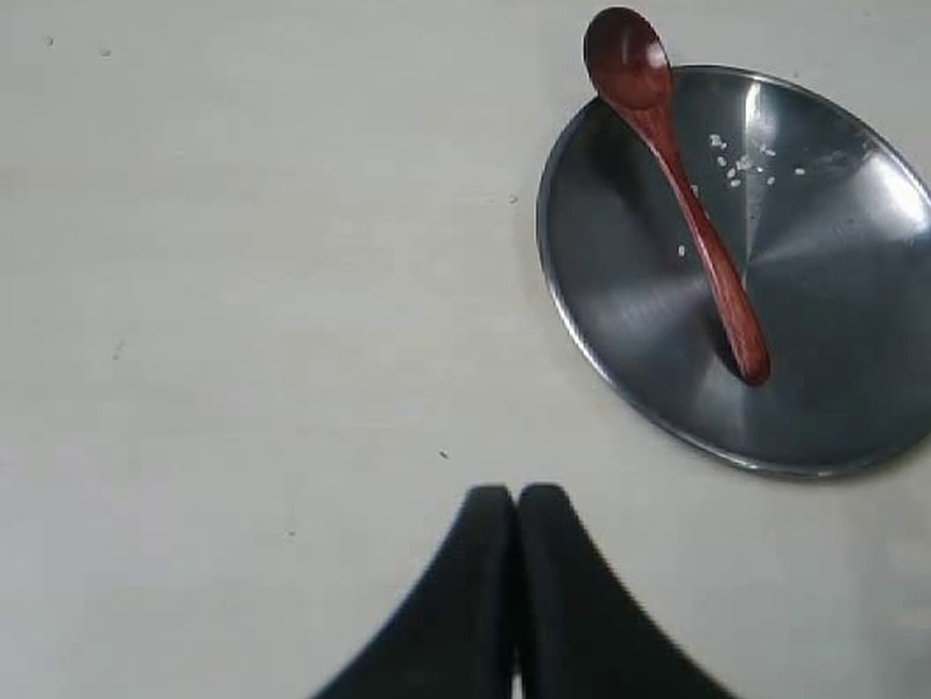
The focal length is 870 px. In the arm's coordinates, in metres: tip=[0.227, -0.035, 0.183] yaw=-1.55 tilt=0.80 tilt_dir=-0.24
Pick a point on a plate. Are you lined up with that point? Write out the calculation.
Plate: at (861, 327)
Going straight down, the gripper lands at: (363, 636)
Error right in the picture: about 0.206 m
Error up in the picture: about 0.130 m
Picture right, in the arm's axes = (cos(yaw), sin(yaw)) = (cos(-1.55), sin(-1.55)) = (0.021, -1.000)
Picture up, in the arm's axes = (-sin(yaw), cos(yaw)) = (1.000, 0.021)
Move = error right * picture right + error up * picture up = 0.206 * (0.021, -1.000) + 0.130 * (1.000, 0.021) = (0.134, -0.203) m
Goal = tip + move = (0.227, -0.035) + (0.134, -0.203) = (0.361, -0.238) m
Distance to move = sqrt(0.134^2 + (-0.203)^2) = 0.243 m
Lined up (within 0.02 m)? 0.243 >= 0.02, so no
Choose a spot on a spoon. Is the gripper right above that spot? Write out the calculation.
Spoon: at (693, 228)
Going straight down, the gripper lands at: (363, 636)
Error right in the picture: about 0.126 m
Error up in the picture: about 0.163 m
Picture right, in the arm's axes = (cos(yaw), sin(yaw)) = (cos(-1.55), sin(-1.55)) = (0.021, -1.000)
Picture up, in the arm's axes = (-sin(yaw), cos(yaw)) = (1.000, 0.021)
Move = error right * picture right + error up * picture up = 0.126 * (0.021, -1.000) + 0.163 * (1.000, 0.021) = (0.166, -0.123) m
Goal = tip + move = (0.227, -0.035) + (0.166, -0.123) = (0.393, -0.158) m
Distance to move = sqrt(0.166^2 + (-0.123)^2) = 0.207 m
Lined up (within 0.02 m)? 0.207 >= 0.02, so no
